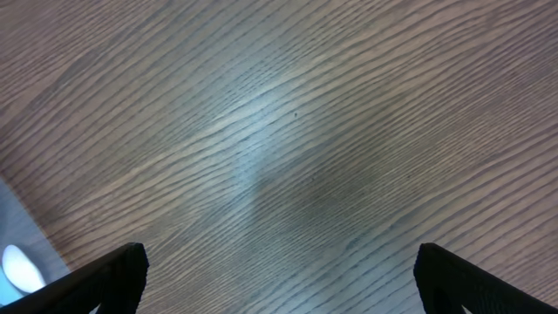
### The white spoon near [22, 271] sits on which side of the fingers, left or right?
Left.

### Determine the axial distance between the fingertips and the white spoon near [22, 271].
About 5.3 in.

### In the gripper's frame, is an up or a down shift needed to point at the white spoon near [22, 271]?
Down.

